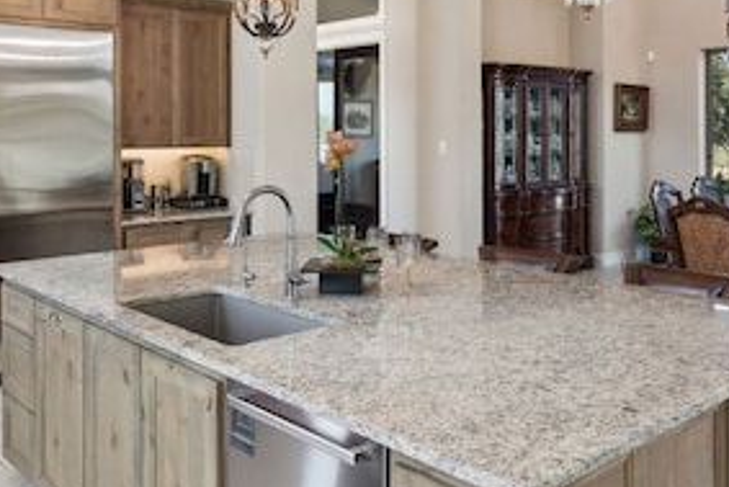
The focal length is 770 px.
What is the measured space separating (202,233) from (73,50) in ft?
4.88

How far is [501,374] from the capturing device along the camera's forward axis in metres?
1.90

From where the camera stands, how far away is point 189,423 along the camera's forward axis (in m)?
2.18

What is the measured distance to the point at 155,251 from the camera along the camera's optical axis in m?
3.62

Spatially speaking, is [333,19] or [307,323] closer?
[307,323]

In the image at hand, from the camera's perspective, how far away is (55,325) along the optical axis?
2853mm

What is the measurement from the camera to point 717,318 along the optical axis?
2.41 meters

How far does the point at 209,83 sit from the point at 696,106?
5768mm

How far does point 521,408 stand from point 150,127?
4.19 m

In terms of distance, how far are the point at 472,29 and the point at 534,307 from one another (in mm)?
4820

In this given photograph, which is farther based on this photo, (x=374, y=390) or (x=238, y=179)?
(x=238, y=179)

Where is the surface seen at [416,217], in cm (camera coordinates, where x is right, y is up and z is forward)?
(50, 28, 762)

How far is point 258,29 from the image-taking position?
159 inches

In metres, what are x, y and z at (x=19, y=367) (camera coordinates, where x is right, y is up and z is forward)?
(-1.40, -0.48, 3.19)

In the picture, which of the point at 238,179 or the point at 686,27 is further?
the point at 686,27

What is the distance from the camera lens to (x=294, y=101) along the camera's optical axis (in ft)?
18.3

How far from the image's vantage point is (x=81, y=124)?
460 centimetres

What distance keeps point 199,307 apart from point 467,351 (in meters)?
1.15

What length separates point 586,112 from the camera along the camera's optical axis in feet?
27.8

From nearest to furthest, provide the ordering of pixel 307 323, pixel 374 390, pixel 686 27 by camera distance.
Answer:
pixel 374 390 → pixel 307 323 → pixel 686 27

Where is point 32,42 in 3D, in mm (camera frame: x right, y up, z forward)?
(-1940, 1178, 4354)

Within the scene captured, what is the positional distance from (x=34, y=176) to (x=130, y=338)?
8.19 ft

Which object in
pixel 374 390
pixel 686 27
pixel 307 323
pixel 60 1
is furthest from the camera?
pixel 686 27
